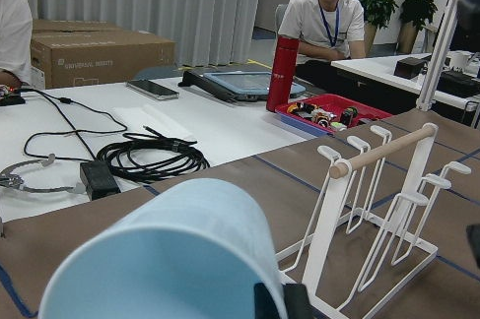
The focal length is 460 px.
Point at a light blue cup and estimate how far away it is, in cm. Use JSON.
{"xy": [163, 283], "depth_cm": 19.7}
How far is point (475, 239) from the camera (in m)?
0.340
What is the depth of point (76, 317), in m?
0.149
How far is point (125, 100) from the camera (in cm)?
125.7
